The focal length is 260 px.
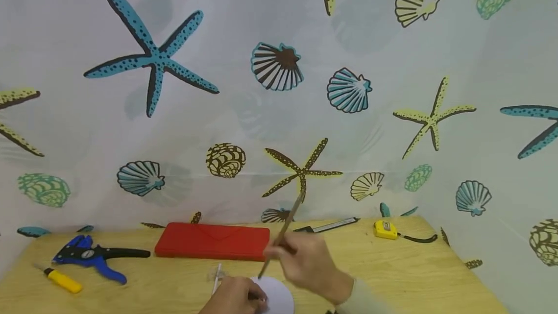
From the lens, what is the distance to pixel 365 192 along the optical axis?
27.29 inches

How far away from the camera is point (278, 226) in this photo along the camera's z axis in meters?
0.694

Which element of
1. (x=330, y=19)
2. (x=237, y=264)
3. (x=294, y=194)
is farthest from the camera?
(x=294, y=194)

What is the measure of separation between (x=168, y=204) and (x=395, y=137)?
55.5cm

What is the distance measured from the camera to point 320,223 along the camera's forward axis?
28.42 inches

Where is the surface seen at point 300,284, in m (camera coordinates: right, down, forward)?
(0.031, 0.200, 0.374)

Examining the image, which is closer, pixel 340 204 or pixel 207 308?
pixel 207 308

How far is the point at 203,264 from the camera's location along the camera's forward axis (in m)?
0.574

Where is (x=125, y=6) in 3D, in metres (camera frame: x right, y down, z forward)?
(-0.224, -0.244, 0.386)

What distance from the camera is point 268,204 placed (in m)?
0.672

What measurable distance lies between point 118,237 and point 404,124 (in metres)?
0.730

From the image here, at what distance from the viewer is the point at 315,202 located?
678mm

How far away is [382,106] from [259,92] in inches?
10.37

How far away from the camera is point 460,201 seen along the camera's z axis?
625 millimetres

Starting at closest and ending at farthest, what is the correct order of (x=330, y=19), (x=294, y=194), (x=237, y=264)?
(x=330, y=19)
(x=237, y=264)
(x=294, y=194)

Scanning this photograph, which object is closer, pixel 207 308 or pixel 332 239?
pixel 207 308

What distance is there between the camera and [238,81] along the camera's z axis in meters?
0.460

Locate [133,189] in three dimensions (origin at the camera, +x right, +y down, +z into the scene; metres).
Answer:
(-0.306, 0.075, 0.574)

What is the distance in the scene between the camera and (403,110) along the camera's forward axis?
55.4 centimetres

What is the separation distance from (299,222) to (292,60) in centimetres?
47.0

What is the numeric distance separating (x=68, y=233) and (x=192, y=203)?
295 mm

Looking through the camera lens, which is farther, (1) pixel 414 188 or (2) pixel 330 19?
(1) pixel 414 188

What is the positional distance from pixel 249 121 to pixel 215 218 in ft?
1.025
